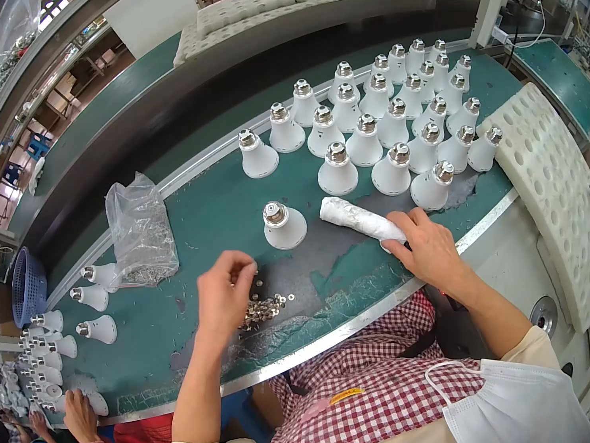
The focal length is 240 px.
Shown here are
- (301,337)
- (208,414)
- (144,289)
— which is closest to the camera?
(208,414)

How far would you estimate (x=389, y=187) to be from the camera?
1.158ft

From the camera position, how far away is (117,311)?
382 mm

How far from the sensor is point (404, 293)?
1.027ft

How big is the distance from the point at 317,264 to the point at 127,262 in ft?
1.153

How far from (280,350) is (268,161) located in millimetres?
296

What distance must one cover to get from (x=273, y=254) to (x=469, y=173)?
371mm

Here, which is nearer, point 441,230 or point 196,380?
point 196,380

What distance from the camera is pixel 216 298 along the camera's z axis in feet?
0.832

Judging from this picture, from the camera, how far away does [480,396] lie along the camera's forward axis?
11.8 cm

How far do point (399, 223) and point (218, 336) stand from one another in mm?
263

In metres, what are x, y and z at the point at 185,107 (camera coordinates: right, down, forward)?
(-0.286, -0.300, 0.541)

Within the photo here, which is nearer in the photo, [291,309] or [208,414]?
[208,414]

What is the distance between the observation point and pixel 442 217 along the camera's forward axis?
33.6 centimetres

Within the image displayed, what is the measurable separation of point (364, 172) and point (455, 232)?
17.9 centimetres

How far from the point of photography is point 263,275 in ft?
1.176

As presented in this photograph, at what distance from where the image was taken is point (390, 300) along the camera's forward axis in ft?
1.031

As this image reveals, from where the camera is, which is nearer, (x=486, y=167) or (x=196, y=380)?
(x=196, y=380)

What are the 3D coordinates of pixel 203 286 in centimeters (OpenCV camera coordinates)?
(-10.6, 7.5, 26.1)

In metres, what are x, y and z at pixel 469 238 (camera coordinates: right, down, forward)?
(0.278, 0.025, 0.312)

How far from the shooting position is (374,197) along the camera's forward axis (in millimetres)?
364

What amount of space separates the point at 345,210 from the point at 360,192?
2.40 inches

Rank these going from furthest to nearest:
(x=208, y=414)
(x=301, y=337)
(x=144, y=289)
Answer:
(x=144, y=289), (x=301, y=337), (x=208, y=414)
